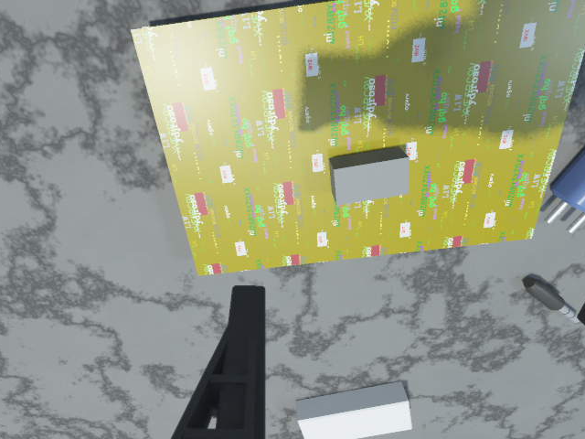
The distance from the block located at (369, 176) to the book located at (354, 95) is 4.2 centimetres.
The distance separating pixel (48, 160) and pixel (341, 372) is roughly 28.4 centimetres.
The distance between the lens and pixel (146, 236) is 25.1 centimetres.
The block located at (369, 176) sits 20.2 centimetres from the camera.
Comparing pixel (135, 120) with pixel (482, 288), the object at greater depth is pixel (482, 288).
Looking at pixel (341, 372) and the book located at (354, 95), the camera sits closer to the book located at (354, 95).
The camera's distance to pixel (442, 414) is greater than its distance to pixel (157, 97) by 19.5 centimetres.
